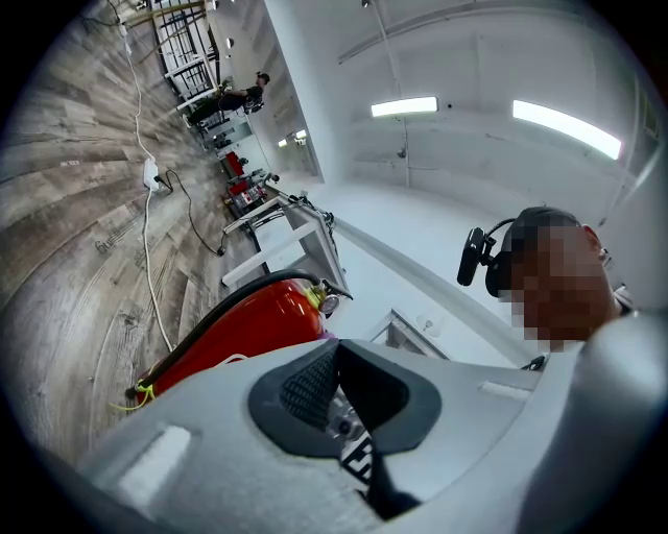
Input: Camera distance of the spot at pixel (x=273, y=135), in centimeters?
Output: Roughly 450.2 centimeters from the viewpoint.
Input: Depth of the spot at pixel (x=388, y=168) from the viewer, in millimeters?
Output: 2861 millimeters, roughly.
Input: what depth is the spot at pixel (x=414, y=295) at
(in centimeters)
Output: Estimated at 147.1 centimeters.
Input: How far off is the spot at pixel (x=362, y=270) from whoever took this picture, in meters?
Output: I'd estimate 1.859 meters.
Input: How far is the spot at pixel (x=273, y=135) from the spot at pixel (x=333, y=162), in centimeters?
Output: Estimated: 329.7 centimeters.
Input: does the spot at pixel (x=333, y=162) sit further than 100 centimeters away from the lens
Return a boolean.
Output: true
